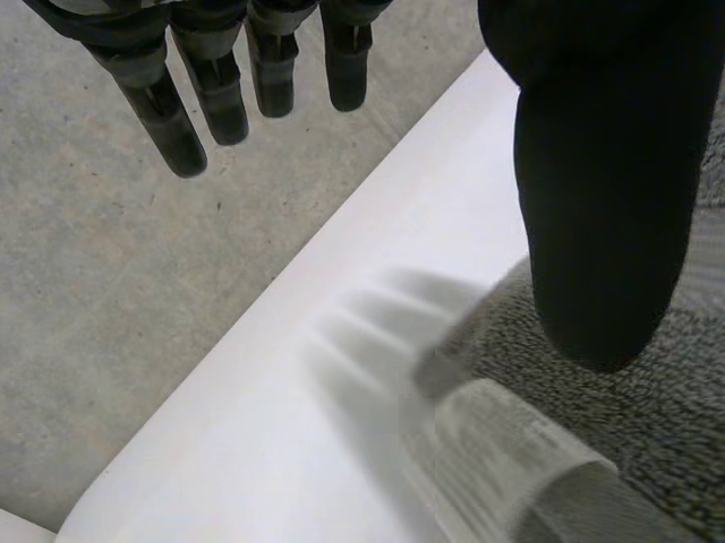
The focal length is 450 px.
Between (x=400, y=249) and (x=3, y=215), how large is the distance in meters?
0.37

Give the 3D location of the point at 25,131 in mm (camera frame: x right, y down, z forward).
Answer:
(-307, -131, 401)

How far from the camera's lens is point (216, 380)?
415 millimetres

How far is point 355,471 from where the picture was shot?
20.7 cm

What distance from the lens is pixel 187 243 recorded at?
1.545 ft

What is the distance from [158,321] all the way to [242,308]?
8.9 cm

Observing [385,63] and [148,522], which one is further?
[385,63]

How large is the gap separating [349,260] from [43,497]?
39.9 cm

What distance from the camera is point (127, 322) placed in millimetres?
459

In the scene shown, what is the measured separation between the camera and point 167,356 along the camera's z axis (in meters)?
0.48

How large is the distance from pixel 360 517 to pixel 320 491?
0.113 ft

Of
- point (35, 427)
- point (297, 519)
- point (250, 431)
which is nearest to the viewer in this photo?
point (297, 519)

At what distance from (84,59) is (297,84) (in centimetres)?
20.4

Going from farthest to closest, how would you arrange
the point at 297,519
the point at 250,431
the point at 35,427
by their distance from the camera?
the point at 35,427 → the point at 250,431 → the point at 297,519

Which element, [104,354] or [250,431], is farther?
[104,354]

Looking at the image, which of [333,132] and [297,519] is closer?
[297,519]

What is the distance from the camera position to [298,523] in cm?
20.8

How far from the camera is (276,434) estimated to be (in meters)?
0.28

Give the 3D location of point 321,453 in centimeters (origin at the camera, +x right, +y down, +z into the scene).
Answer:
(-2.2, 9.4, 23.4)

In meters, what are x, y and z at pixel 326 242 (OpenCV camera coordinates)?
(-0.039, -0.035, 0.471)

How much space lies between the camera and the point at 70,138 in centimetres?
41.5

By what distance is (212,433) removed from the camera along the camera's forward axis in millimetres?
341

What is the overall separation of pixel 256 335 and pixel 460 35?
451 millimetres
